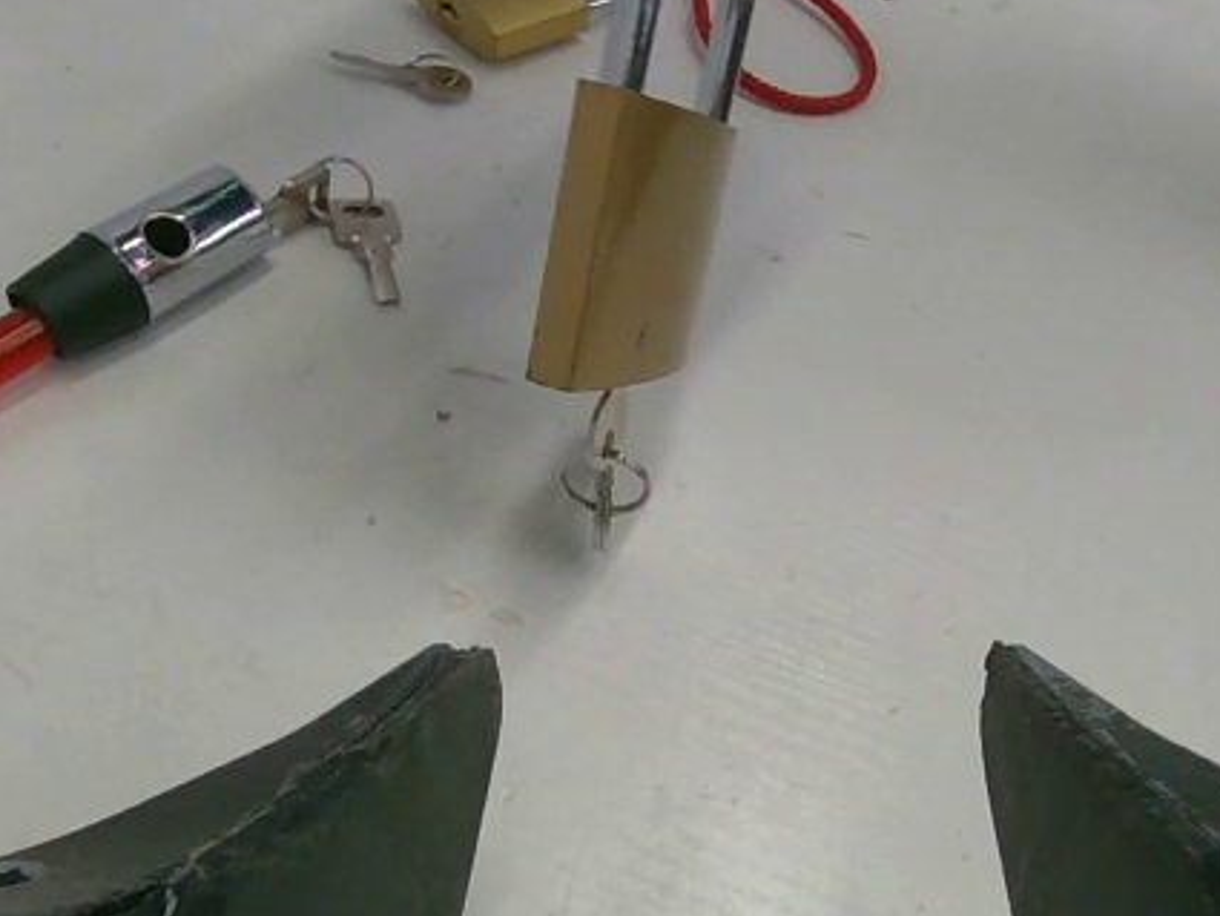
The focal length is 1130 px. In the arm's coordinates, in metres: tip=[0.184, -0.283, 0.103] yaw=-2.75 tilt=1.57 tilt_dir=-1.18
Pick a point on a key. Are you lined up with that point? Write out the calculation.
Key: at (366, 225)
Going straight down, the gripper lands at: (670, 909)
Gap right in the image ~ -0.095 m
Gap up in the image ~ 0.180 m
Image right, in the arm's axes = (cos(yaw), sin(yaw)) = (cos(-2.75), sin(-2.75)) = (-0.924, -0.382)
Image up, in the arm's axes = (-sin(yaw), cos(yaw)) = (0.382, -0.924)
Move = gap right * image right + gap up * image up = -0.095 * (-0.924, -0.382) + 0.180 * (0.382, -0.924) = (0.157, -0.130) m
Goal = tip + move = (0.184, -0.283) + (0.157, -0.130) = (0.341, -0.413) m
Length of the move = sqrt(0.157**2 + (-0.130)**2) = 0.204 m
Lined up (within 0.02 m)? 0.204 >= 0.02, so no
